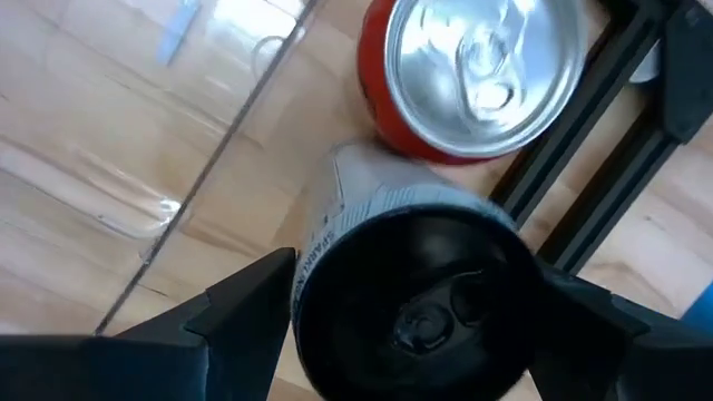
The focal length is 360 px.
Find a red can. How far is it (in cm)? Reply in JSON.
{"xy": [474, 72], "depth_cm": 9.3}
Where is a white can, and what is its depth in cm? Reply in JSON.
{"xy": [389, 217], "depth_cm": 7.9}
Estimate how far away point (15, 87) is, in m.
0.19
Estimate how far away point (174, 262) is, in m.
0.23
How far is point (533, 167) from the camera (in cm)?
21.8
